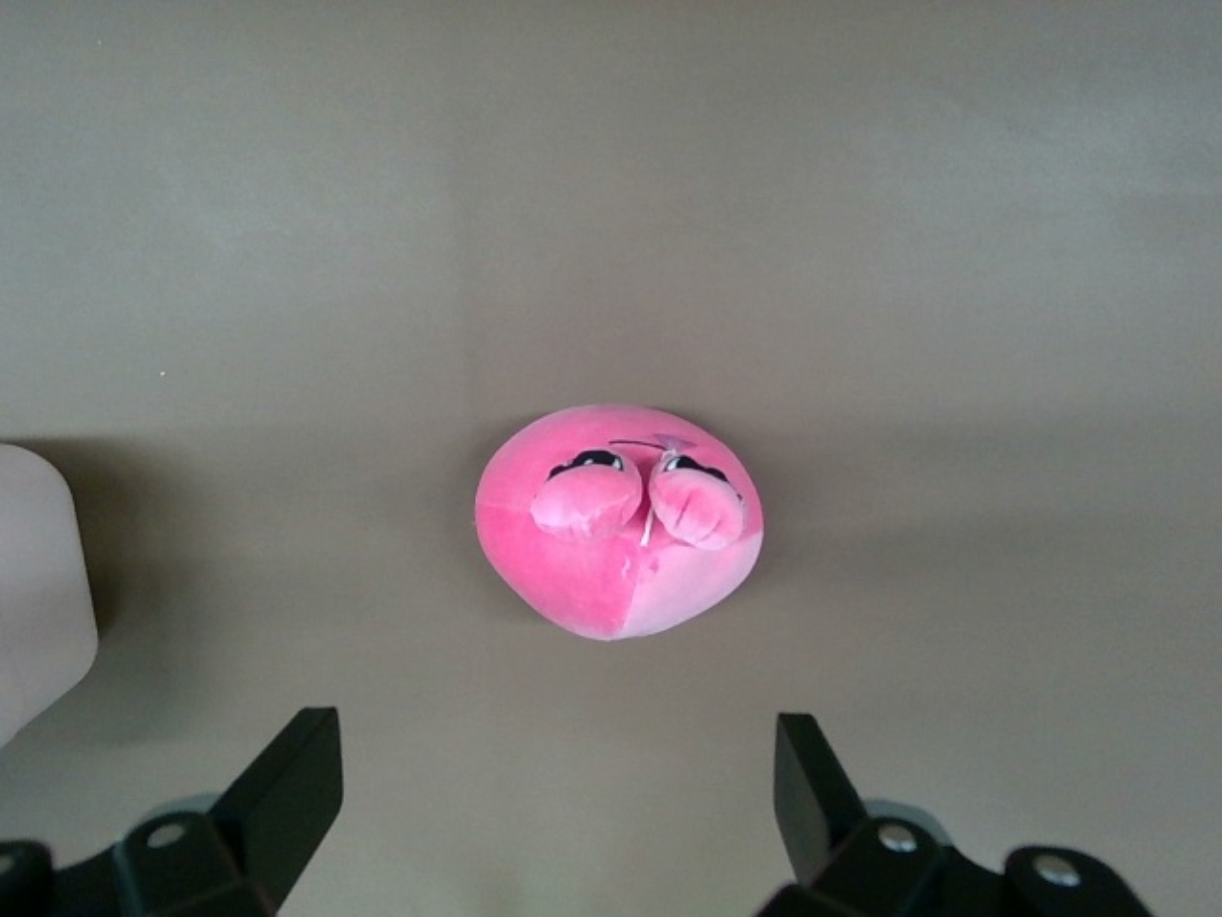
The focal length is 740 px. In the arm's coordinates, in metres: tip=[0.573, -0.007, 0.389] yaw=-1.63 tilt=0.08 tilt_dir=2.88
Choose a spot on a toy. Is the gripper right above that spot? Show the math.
Toy: at (623, 518)
Going straight down, the gripper lands at: (595, 507)
Offset right in the image: about 0.014 m
Offset up in the image: about -0.009 m
Image right, in the arm's axes = (cos(yaw), sin(yaw)) = (cos(-1.63), sin(-1.63)) = (-0.059, -0.998)
Image up, in the arm's axes = (-sin(yaw), cos(yaw)) = (0.998, -0.059)
Move = offset right * image right + offset up * image up = 0.014 * (-0.059, -0.998) + (-0.009) * (0.998, -0.059) = (-0.010, -0.013) m
Target = tip + move = (0.573, -0.007) + (-0.010, -0.013) = (0.563, -0.020) m
Distance to move = sqrt((-0.010)^2 + (-0.013)^2) = 0.016 m
Lined up (within 0.02 m)? 0.016 < 0.02, so yes
